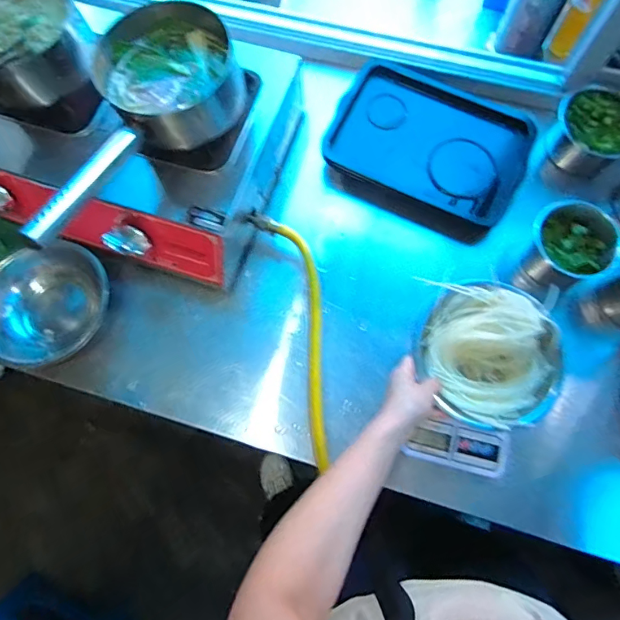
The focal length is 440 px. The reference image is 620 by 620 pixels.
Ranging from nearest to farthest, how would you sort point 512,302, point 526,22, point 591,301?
point 512,302 → point 591,301 → point 526,22

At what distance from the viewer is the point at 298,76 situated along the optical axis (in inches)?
27.07

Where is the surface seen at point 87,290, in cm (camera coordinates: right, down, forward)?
(-34.1, -3.3, 69.4)

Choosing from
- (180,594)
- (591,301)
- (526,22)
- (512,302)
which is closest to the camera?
(512,302)

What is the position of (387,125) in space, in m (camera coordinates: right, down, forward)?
(0.134, -0.322, 0.737)

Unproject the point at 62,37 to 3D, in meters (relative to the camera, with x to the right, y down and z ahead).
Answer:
(-0.341, -0.377, 0.588)

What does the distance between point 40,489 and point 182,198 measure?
1.185 meters

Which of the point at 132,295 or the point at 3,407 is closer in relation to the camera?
the point at 132,295

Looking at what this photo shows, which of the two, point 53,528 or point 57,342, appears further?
point 53,528

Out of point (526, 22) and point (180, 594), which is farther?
point (180, 594)

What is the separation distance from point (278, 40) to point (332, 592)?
0.832 metres

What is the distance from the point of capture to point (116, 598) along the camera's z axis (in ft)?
4.349

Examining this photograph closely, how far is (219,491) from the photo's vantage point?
1.349 m

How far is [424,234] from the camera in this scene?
736mm

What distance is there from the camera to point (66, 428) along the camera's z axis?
1.404 m

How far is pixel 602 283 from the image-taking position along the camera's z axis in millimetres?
627

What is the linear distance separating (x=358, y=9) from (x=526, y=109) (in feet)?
1.793

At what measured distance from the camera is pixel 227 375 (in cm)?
69.9

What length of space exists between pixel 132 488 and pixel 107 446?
14.3 cm

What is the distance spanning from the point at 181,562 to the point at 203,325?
94.5 centimetres

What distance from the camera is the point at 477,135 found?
2.360 ft

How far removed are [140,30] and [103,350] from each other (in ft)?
1.524

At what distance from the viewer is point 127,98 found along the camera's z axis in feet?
1.916
